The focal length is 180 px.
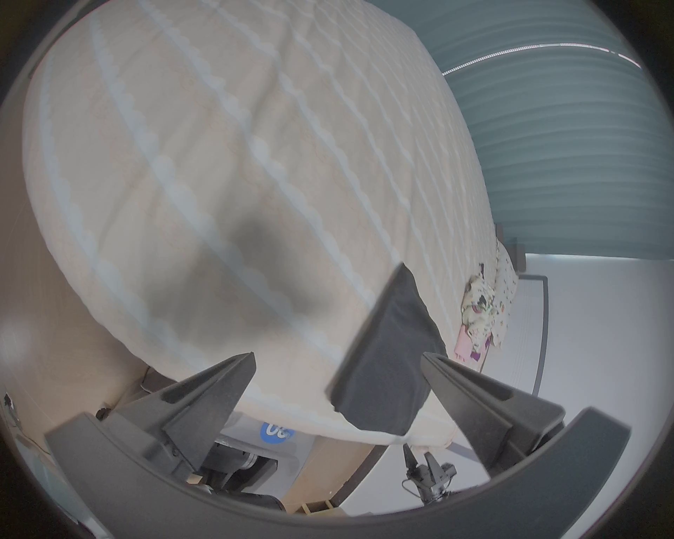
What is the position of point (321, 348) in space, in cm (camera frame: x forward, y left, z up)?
(17.8, 1.4, -8.1)

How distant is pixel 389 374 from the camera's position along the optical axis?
22.7 cm

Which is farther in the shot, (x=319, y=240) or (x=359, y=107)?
(x=359, y=107)

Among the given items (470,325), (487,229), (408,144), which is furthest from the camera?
(487,229)

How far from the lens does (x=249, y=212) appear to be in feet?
0.432

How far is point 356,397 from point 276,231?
205mm

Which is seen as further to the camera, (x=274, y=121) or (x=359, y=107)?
(x=359, y=107)

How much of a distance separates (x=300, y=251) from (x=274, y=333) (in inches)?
2.97

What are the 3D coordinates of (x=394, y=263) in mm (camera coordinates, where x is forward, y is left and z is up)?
(251, -84, 9)

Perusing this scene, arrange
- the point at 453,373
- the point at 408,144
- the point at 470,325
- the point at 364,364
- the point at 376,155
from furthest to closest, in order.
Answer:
the point at 470,325 → the point at 408,144 → the point at 376,155 → the point at 364,364 → the point at 453,373

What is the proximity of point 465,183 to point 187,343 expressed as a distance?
0.787 meters

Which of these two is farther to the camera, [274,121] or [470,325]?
[470,325]

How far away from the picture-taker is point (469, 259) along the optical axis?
525mm

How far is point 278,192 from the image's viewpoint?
14.6 cm

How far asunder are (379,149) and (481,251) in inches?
29.06

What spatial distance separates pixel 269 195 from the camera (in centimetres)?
14.1

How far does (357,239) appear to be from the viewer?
0.672ft

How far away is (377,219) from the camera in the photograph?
0.226 meters

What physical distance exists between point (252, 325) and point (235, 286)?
0.112 ft

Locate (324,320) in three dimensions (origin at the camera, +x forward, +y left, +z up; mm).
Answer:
(179, 11, -51)

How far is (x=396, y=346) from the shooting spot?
230 mm

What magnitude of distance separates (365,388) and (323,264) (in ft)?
0.529

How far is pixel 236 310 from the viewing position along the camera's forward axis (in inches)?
5.04
